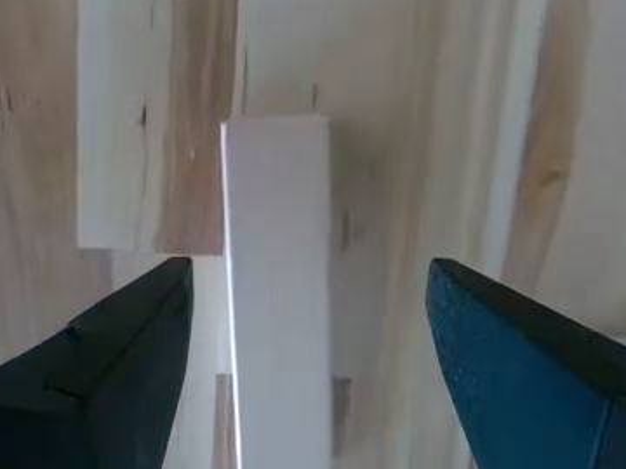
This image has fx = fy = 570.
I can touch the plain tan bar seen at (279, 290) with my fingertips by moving 0.7 cm to the left, 3.5 cm down and 5.8 cm forward.
